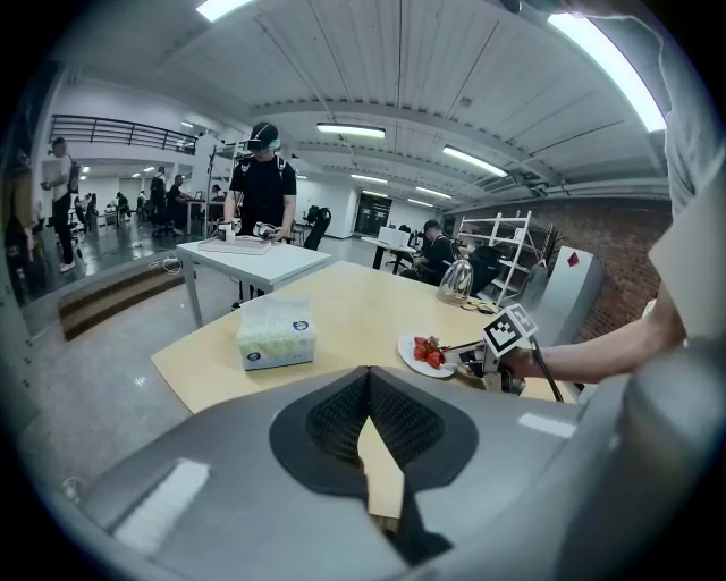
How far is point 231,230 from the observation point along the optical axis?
0.87 metres

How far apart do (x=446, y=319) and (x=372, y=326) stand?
0.32 metres

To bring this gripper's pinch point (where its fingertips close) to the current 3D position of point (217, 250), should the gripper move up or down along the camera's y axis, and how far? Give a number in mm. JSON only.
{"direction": "up", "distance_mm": 239}

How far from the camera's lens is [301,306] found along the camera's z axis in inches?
12.10

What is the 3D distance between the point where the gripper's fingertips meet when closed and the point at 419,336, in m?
0.38

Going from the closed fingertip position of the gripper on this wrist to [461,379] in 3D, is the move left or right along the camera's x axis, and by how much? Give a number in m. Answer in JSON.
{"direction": "right", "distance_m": 0.208}

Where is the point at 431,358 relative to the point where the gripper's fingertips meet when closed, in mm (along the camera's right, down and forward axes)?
(140, 110, 244)

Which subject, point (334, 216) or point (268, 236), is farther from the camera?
point (334, 216)

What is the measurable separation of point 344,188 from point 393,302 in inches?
215.10

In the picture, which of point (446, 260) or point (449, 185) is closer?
point (446, 260)

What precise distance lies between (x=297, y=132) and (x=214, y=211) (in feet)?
8.80

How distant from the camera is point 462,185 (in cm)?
410.5

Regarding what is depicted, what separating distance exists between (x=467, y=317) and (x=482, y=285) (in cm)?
102.5

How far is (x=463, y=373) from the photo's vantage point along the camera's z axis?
348 mm

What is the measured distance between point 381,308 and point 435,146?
376.3 cm

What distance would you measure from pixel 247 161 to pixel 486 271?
6.850ft

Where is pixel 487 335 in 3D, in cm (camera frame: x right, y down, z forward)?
(21.9, 9.0, 26.4)

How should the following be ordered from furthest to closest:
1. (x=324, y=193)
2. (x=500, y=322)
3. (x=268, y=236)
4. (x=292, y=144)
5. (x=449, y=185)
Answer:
(x=324, y=193) → (x=449, y=185) → (x=292, y=144) → (x=268, y=236) → (x=500, y=322)

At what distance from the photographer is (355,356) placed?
1.147ft

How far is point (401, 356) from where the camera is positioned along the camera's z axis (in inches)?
14.84

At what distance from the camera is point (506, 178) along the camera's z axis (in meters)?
2.53

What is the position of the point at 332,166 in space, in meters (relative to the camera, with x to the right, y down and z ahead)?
(-1.099, -3.990, 4.983)

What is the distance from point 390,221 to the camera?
5117mm

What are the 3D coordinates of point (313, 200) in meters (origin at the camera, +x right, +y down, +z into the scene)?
(-1.766, -2.891, 5.306)

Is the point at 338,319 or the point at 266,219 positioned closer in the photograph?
the point at 338,319

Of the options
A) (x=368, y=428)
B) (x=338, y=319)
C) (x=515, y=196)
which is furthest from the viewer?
(x=515, y=196)

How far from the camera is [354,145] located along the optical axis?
3.50 metres
